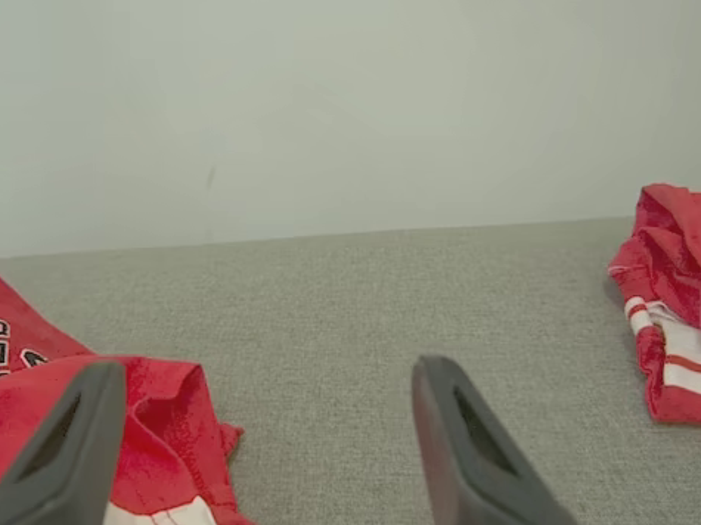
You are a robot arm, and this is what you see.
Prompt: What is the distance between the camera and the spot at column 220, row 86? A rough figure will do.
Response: Depth: 62 cm.

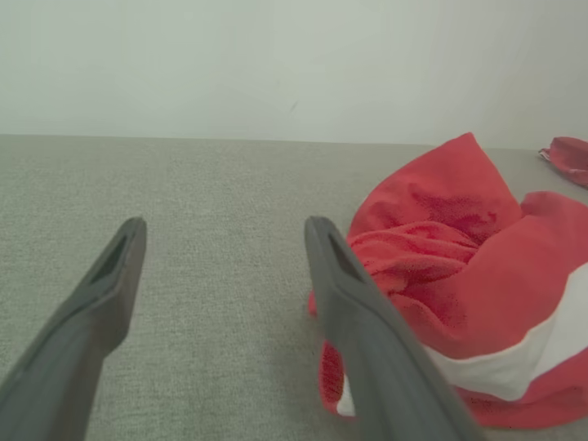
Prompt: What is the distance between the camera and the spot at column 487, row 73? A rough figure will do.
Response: Depth: 75 cm.

